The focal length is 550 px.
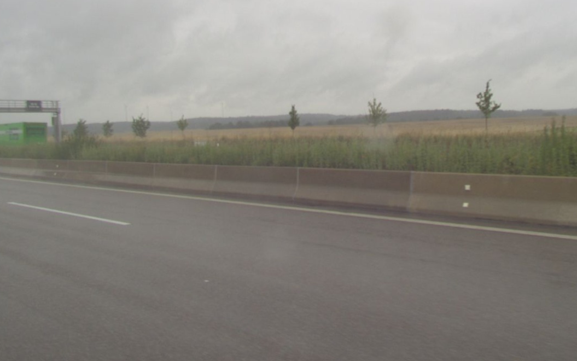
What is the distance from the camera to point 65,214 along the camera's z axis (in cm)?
1196

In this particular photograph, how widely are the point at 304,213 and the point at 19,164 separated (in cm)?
2122

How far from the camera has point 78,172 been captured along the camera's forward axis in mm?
23390

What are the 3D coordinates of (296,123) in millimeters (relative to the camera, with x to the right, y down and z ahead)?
(763, -5176, 50766)

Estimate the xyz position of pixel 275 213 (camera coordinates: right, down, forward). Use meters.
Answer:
(-0.27, 0.68, 11.86)

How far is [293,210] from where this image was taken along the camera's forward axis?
1266 cm

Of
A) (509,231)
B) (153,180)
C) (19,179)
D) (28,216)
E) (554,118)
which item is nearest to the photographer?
(509,231)

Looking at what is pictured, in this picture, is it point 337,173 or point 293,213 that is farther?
point 337,173

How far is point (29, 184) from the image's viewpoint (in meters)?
24.3

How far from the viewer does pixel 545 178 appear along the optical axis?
10.1 metres

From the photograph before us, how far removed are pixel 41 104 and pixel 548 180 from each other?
77953mm

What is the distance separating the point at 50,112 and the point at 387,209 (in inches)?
2939

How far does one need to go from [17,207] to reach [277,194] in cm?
658

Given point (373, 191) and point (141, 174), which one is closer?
point (373, 191)

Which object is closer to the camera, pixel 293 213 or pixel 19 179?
pixel 293 213

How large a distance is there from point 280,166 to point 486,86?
25992mm

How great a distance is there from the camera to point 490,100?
36121 millimetres

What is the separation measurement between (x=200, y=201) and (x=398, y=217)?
5949 mm

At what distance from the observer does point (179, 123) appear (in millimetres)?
64614

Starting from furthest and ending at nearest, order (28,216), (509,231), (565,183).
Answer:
(28,216) → (509,231) → (565,183)

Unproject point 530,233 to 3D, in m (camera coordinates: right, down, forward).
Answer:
(3.91, 0.84, 8.64)

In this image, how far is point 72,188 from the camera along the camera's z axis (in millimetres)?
20992

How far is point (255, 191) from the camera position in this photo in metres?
15.3
